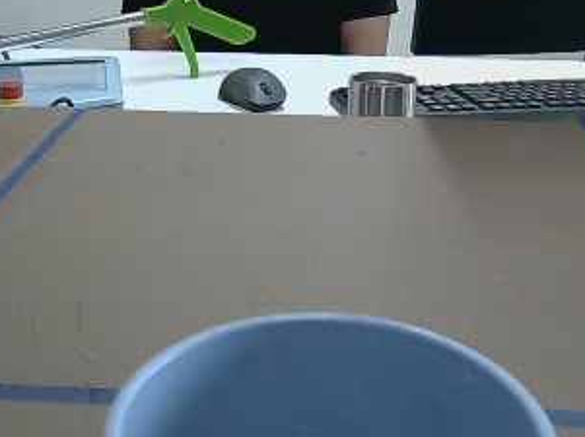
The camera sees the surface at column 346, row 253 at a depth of 48.1 cm.
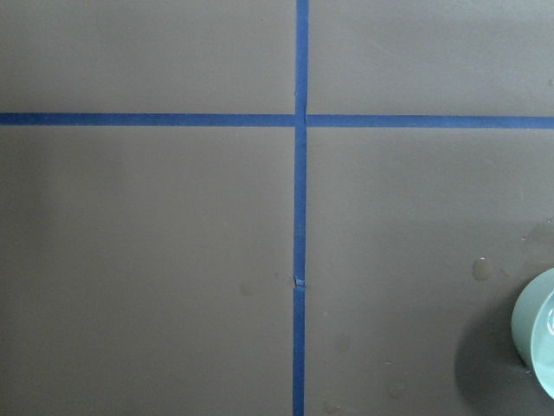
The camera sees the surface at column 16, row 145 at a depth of 31.4 cm.
